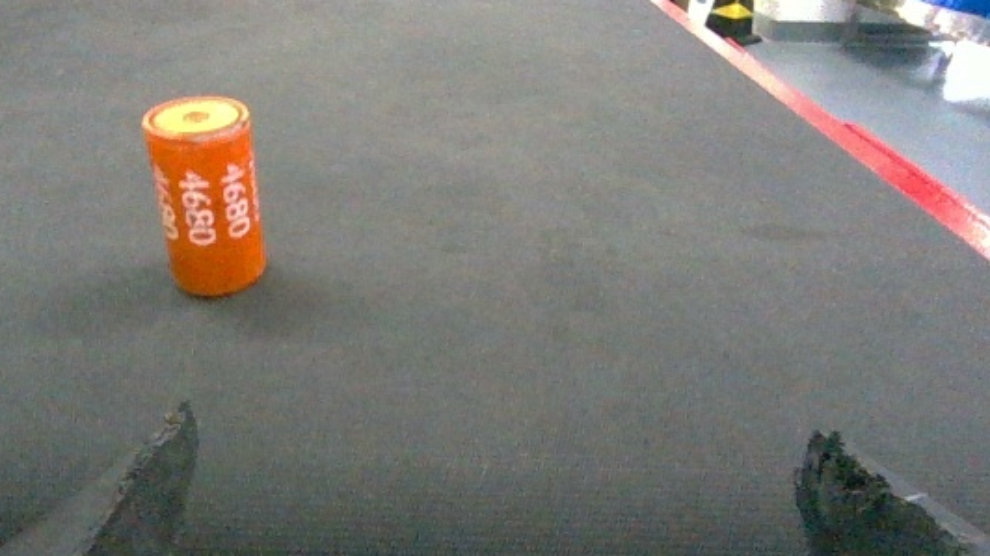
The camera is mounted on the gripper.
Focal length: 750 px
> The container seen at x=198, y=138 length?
8.9 cm
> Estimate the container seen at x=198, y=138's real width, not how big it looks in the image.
4.3 cm
